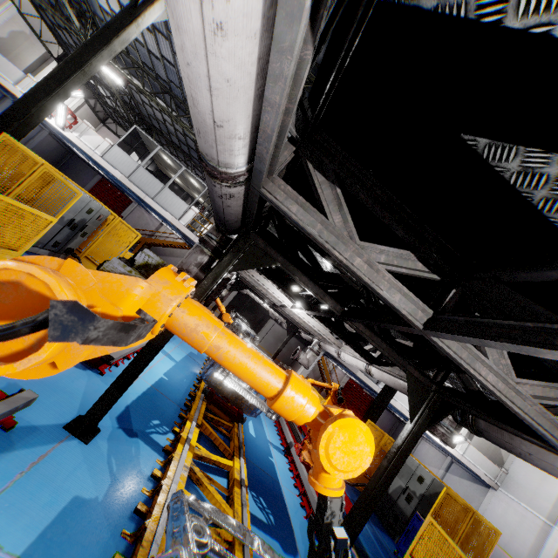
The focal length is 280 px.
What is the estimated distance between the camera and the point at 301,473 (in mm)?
6867

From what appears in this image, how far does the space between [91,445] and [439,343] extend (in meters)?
4.26

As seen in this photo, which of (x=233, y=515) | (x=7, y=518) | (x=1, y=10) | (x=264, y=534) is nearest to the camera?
(x=7, y=518)

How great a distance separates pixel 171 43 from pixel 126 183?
8.60 m

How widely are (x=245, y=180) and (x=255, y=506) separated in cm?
542

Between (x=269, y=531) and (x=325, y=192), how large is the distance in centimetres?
536

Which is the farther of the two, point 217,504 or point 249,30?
point 217,504

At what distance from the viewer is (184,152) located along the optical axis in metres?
22.3

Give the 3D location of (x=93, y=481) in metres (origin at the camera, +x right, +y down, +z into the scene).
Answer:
(-2.08, 2.27, 3.13)

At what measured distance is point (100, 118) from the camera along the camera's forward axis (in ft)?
93.8

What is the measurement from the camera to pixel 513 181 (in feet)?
5.74

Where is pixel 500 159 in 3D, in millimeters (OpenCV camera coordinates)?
(1341, -728, 1693)

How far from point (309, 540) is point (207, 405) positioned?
20.8ft

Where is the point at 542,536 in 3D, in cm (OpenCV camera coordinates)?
(1586, 1550, 1678)

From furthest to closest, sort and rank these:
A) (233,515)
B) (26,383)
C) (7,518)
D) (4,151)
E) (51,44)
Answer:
1. (51,44)
2. (4,151)
3. (233,515)
4. (26,383)
5. (7,518)

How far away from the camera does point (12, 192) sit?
5867 millimetres

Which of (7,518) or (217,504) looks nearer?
(7,518)

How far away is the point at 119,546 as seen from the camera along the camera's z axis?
2729 millimetres

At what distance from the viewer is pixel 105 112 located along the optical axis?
2852cm

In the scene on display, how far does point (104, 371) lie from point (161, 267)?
5.03 m

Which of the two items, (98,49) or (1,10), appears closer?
(98,49)

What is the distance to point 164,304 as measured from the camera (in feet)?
3.52

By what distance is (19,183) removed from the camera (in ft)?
19.3
